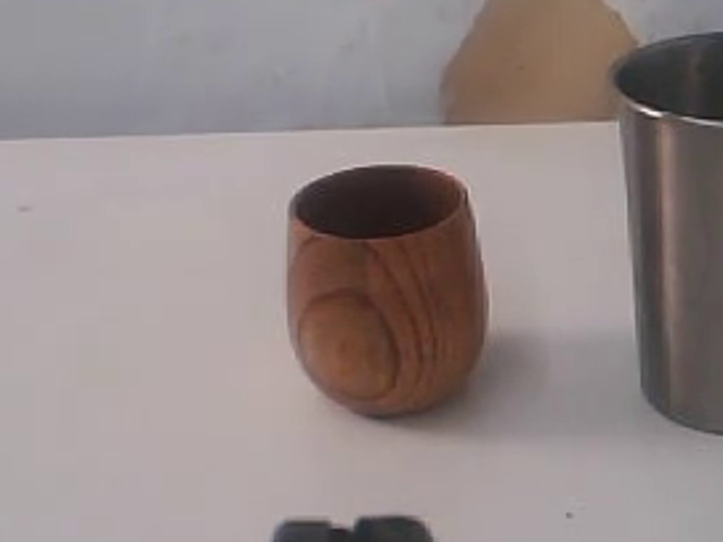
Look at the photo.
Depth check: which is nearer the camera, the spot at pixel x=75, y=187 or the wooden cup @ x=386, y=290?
wooden cup @ x=386, y=290
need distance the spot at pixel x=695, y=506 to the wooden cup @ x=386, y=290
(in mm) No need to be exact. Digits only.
123
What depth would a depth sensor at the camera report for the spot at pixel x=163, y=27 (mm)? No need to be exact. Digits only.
782
